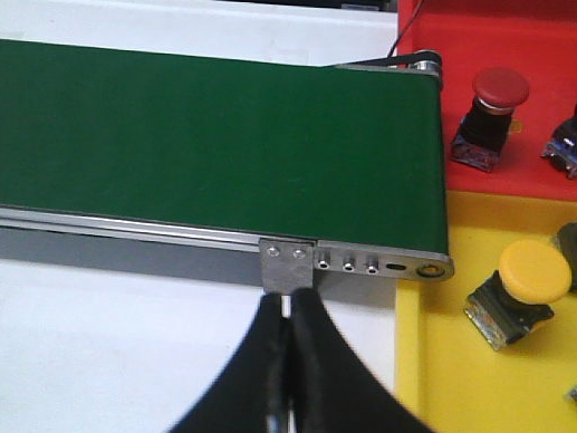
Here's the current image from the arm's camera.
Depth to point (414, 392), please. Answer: 314 mm
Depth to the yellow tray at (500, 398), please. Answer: 333 mm
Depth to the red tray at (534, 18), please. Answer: 516 mm
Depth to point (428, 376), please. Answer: 341 mm
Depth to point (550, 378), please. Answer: 339 mm
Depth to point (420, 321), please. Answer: 342 mm
